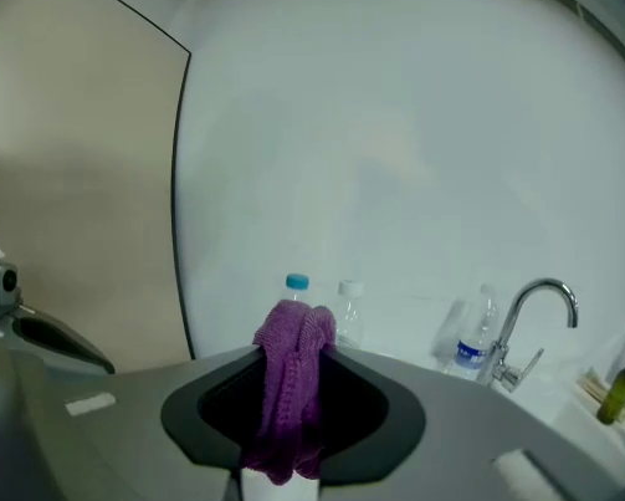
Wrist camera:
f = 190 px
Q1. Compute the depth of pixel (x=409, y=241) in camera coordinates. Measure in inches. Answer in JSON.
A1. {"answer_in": 15}

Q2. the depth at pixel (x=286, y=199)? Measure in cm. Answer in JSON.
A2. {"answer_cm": 43}

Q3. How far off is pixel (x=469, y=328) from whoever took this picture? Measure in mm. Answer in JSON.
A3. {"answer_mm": 347}

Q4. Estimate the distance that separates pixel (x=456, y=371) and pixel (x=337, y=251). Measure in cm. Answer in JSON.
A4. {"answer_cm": 36}

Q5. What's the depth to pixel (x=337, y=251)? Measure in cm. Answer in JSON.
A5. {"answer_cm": 41}

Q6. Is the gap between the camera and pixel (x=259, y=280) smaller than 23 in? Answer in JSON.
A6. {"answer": true}

